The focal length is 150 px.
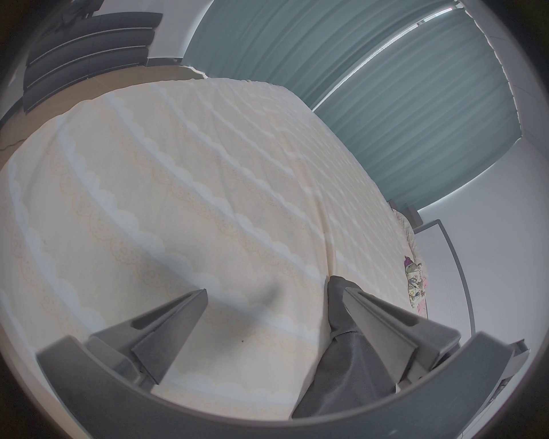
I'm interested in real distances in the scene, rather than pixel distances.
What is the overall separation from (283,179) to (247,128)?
12.7cm

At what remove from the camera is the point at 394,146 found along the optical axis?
1143 mm

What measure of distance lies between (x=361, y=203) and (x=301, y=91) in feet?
4.096

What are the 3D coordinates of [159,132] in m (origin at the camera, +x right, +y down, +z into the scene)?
(-0.138, -0.105, 0.134)

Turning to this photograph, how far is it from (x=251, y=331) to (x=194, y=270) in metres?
0.074

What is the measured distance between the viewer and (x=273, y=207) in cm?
20.2

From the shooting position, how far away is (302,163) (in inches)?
12.50

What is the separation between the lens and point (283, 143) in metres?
0.312

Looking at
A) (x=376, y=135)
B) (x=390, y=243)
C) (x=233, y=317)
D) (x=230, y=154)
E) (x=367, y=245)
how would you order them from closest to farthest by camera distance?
1. (x=233, y=317)
2. (x=230, y=154)
3. (x=367, y=245)
4. (x=390, y=243)
5. (x=376, y=135)

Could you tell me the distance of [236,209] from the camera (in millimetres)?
165

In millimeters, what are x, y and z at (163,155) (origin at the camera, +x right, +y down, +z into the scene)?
(-121, -70, 131)

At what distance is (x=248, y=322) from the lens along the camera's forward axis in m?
0.116

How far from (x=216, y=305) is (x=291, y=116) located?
0.611 m

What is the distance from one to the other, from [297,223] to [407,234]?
150.5 centimetres

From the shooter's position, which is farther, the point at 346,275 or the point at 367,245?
the point at 367,245

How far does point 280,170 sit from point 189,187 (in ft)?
0.529

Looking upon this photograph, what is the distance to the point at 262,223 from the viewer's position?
178 millimetres

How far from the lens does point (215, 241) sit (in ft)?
0.437

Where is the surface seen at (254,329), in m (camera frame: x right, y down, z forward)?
(-0.018, 0.099, 0.115)

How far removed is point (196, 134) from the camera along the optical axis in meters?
0.172

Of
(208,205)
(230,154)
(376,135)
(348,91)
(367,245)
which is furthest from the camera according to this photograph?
(376,135)

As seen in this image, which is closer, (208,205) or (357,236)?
(208,205)

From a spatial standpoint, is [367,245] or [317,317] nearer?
[317,317]
